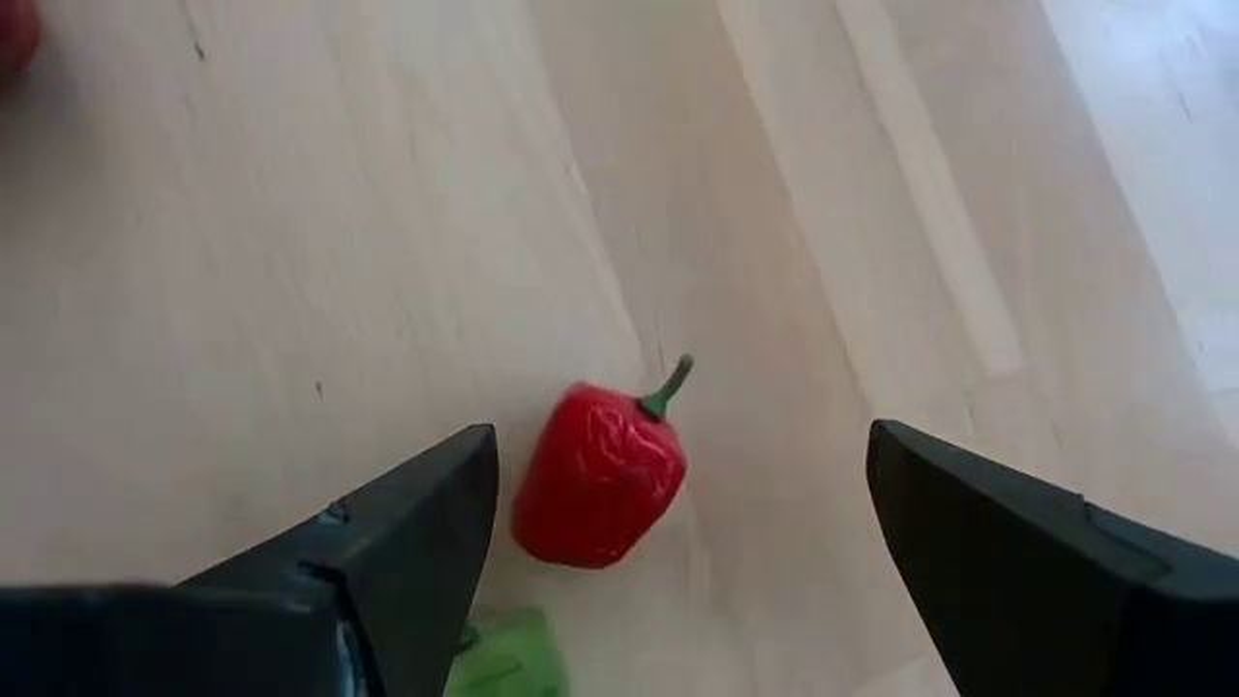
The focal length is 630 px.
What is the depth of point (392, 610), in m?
0.070
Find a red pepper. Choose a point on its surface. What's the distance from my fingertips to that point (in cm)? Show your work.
Where the fingertips would meet: pixel (676, 457), depth ≈ 10.9 cm
Red pepper: pixel (604, 477), depth ≈ 11.5 cm
Forward = object depth - fingertip depth = 11.5 - 10.9 = 0.6 cm
Right of the fingertips ≈ -1.2 cm
Down from the fingertips ≈ 0.5 cm
Total distance = √(forward² + right² + down²) = √(0.6² + (-1.2)² + 0.5²) = 1.4 cm
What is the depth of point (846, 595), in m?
0.142
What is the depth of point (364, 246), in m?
0.138
